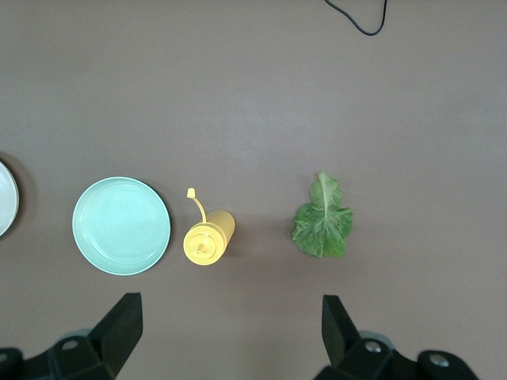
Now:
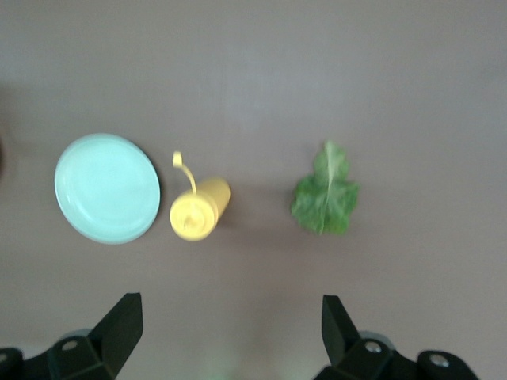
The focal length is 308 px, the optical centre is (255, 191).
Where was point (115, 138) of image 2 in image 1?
[128, 178]
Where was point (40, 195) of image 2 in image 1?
[58, 235]
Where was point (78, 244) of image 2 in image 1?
[92, 279]
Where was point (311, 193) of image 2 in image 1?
[309, 220]
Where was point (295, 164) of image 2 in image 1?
[292, 194]
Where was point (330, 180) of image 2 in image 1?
[326, 207]
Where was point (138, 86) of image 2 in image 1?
[149, 132]
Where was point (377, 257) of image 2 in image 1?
[375, 277]
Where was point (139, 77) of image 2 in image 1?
[149, 124]
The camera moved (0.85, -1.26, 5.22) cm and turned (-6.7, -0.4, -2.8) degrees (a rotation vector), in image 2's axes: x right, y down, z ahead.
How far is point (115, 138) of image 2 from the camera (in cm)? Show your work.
In image 1: (128, 178)
Lens distortion: small
Corrected for the turn = (128, 178) rotated by (6.7, 0.4, 2.8) degrees = (131, 135)
Parallax in x = 131 − 115 = 16 px
Pixels from centre = 131 − 255 = -124 px
Depth = (focal length × move right − pixels from centre × move ahead) / parallax = (308 × 0.85 − (-124) × 5.22) / 16 = (261.8 − (-647.28)) / 16 = 909.08 / 16 = 56.8 cm
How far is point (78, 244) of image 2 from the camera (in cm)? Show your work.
In image 1: (92, 279)
Lens distortion: small
Corrected for the turn = (92, 279) rotated by (6.7, 0.4, 2.8) degrees = (96, 233)
Parallax in x = 96 − 78 = 18 px
Pixels from centre = 96 − 255 = -159 px
Depth = (focal length × move right − pixels from centre × move ahead) / parallax = (308 × 0.85 − (-159) × 5.22) / 18 = (261.8 − (-829.98)) / 18 = 1091.78 / 18 = 60.7 cm
